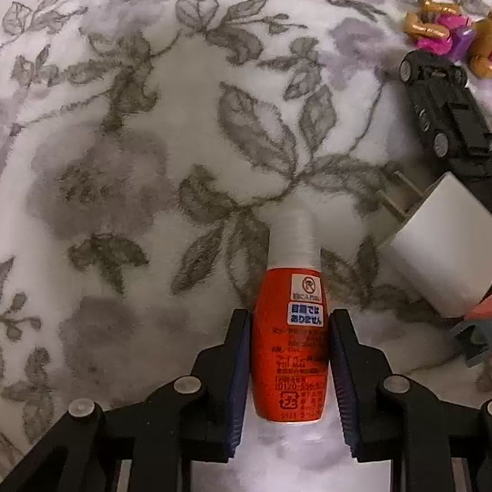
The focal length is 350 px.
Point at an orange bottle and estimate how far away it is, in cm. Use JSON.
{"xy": [289, 341], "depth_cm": 10.6}
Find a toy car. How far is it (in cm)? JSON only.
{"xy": [453, 129], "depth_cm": 13.4}
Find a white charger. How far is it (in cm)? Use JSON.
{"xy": [450, 247], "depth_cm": 11.8}
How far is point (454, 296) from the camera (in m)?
0.12
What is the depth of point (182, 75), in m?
0.15
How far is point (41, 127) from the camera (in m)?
0.14
